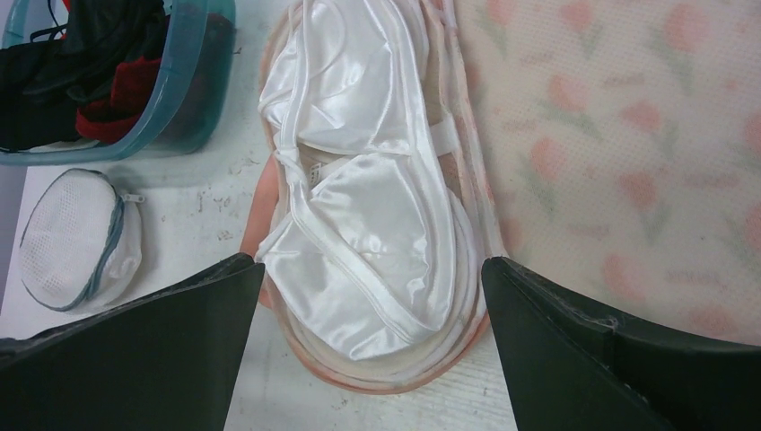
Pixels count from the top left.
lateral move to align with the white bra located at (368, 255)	left 0.003 metres
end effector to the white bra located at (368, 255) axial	0.067 metres
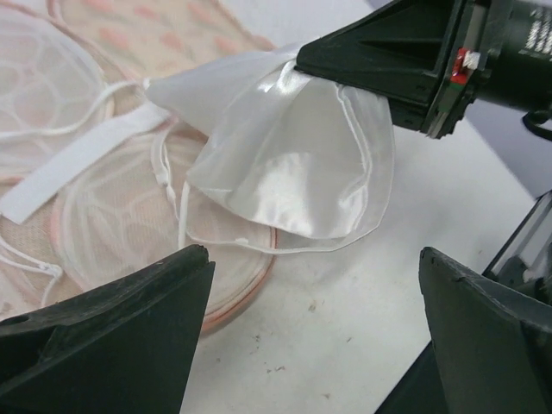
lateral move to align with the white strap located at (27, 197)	left 0.204 metres
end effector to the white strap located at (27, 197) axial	0.086 metres
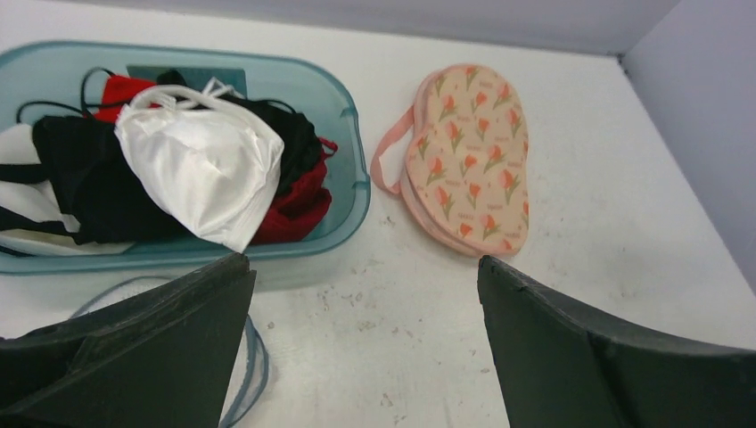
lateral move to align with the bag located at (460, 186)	right 0.114 metres
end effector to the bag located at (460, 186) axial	0.279 metres
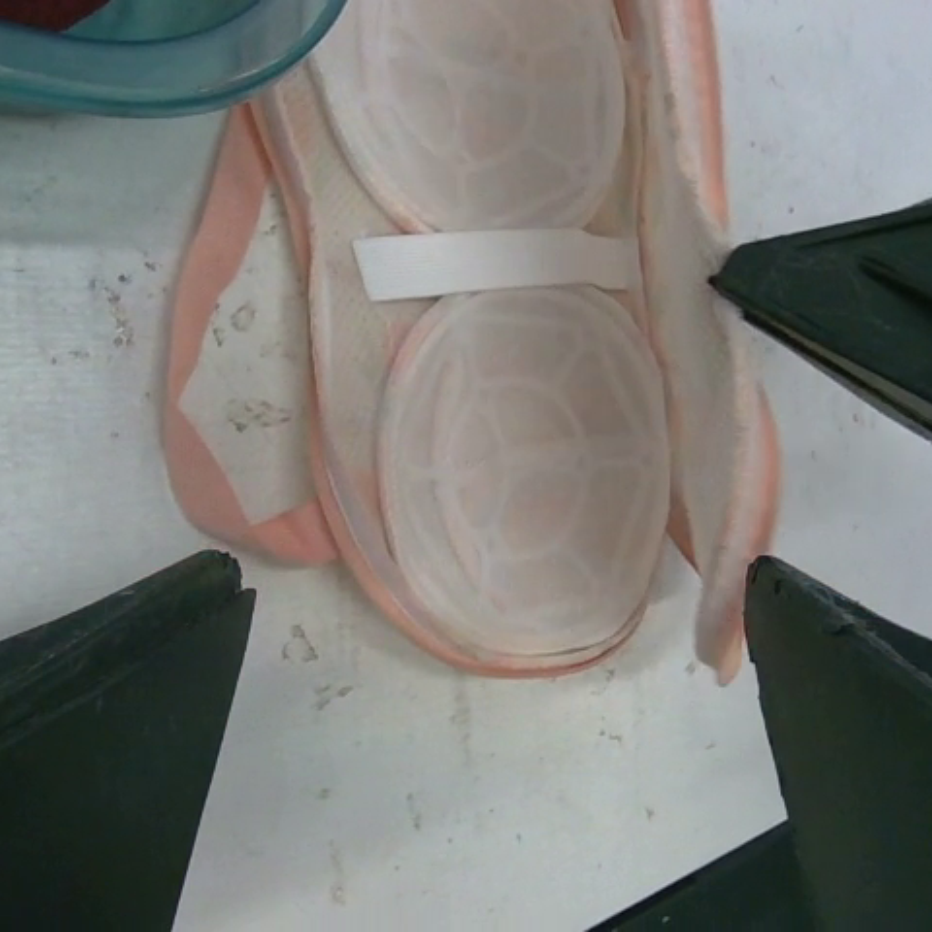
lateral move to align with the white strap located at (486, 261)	left 0.009 metres
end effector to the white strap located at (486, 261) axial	0.176 metres
